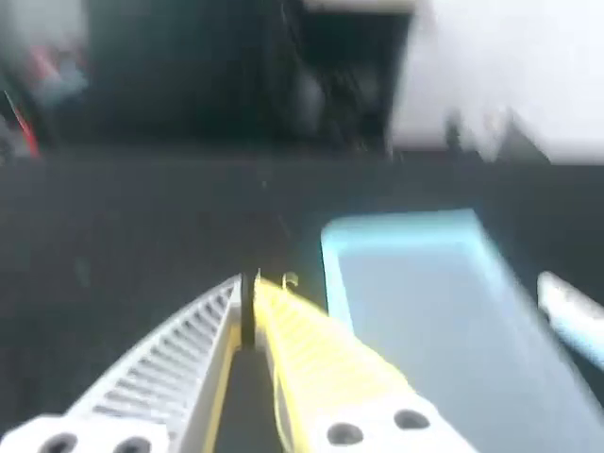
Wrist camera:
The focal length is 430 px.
| Euclidean the spot at (456, 67)–the spot at (398, 337) (m) | 1.252 |
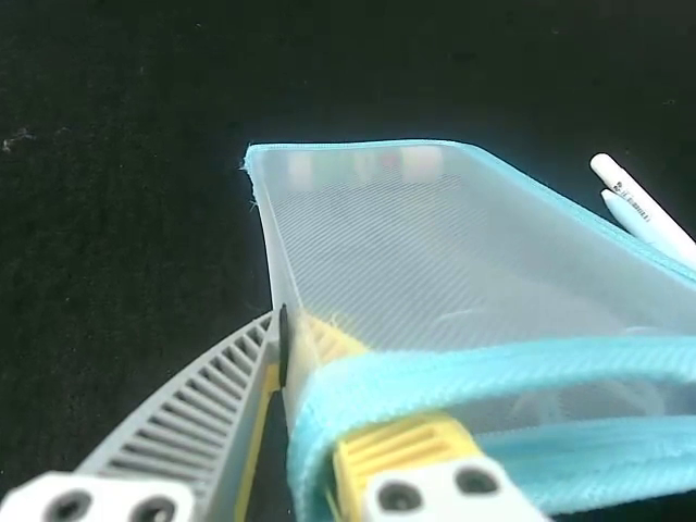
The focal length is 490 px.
| Euclidean the spot at (499, 128)–the spot at (124, 250) (m) | 0.240 |
